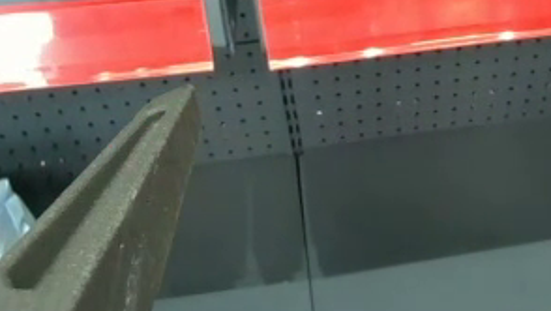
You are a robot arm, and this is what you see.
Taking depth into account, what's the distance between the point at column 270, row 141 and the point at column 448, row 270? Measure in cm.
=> Just about 28.2 centimetres.
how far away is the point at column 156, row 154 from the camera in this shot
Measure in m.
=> About 0.114 metres from the camera.
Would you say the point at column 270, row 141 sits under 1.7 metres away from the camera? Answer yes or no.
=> yes
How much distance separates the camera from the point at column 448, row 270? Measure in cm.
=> Maybe 63.8 centimetres.
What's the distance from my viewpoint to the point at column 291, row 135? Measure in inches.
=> It's 31.1 inches away.
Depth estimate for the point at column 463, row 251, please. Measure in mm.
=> About 652 millimetres.
